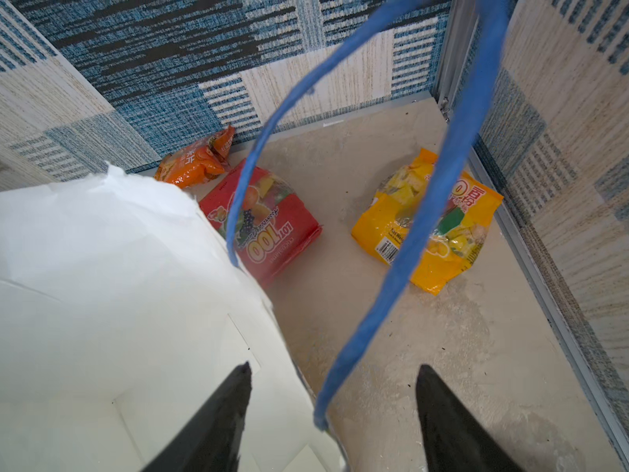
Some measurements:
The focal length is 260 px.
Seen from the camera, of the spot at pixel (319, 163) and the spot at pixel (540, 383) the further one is the spot at pixel (319, 163).
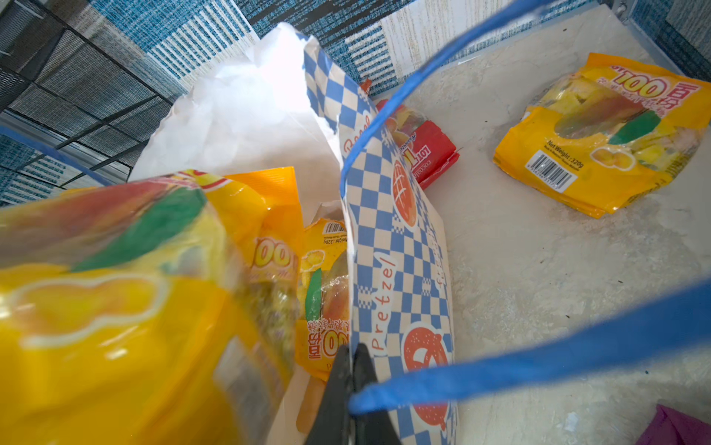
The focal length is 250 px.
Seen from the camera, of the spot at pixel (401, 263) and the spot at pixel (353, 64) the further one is the spot at pixel (353, 64).
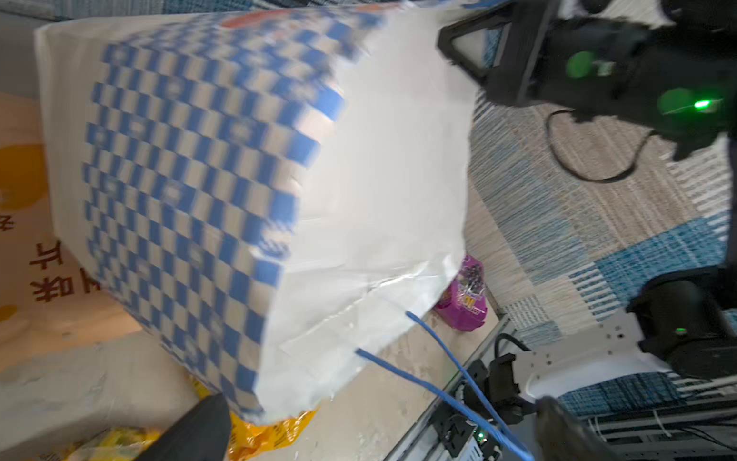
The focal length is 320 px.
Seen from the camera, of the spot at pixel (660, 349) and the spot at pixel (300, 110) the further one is the spot at pixel (660, 349).
